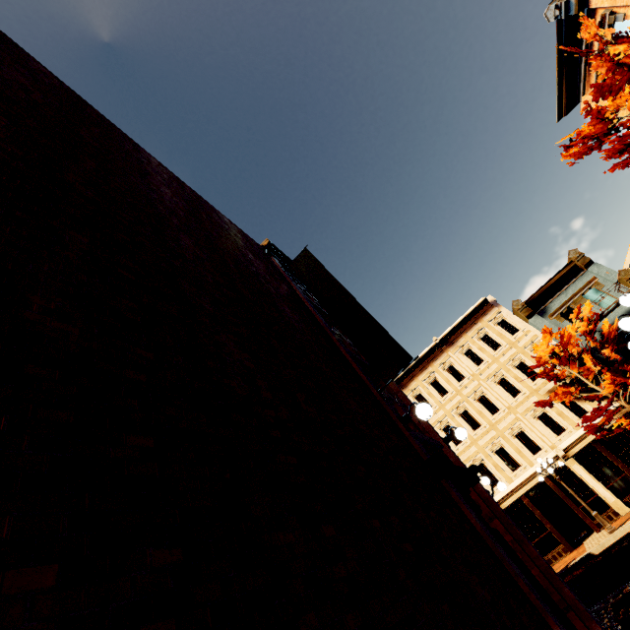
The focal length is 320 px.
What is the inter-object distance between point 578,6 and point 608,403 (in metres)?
18.2

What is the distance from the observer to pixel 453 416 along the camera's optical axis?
22.3m

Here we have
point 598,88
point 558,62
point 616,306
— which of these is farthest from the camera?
point 616,306

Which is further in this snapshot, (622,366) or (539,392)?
(539,392)

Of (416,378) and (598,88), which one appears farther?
(416,378)

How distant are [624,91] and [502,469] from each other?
763 inches

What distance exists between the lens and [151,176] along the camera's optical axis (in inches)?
237

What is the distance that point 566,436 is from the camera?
1864 cm

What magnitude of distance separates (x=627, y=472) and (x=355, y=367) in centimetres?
1977

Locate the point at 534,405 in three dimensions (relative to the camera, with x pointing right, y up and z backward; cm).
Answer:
(1388, -571, -1997)

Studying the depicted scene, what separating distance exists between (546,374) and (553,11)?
58.9 ft

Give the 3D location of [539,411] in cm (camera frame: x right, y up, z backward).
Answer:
(1410, -608, -1975)

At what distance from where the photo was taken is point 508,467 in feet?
64.2

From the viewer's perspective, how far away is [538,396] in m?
20.0

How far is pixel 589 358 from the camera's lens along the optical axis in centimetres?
1644

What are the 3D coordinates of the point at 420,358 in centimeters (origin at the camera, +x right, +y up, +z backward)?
(835, -346, -2486)

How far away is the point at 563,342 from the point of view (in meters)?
17.7

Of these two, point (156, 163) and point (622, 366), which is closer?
point (156, 163)

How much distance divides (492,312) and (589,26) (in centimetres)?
1675

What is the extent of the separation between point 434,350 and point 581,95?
1732cm

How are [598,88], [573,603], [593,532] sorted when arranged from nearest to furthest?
1. [573,603]
2. [598,88]
3. [593,532]

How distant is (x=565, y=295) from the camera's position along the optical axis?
837 inches

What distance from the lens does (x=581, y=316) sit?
18.6 m
